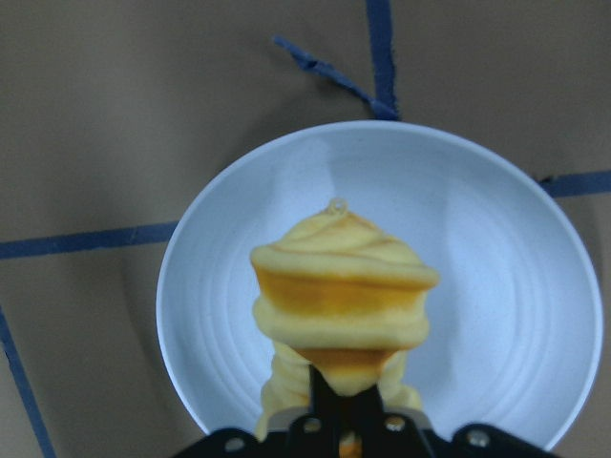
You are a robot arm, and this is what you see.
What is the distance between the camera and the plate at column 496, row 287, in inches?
8.3
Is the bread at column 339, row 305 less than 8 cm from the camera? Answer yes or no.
No
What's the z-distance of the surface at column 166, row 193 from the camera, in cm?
22.7
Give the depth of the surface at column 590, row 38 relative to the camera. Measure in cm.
18.0
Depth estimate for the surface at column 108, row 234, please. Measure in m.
0.239
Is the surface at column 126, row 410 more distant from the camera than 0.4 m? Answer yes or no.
No
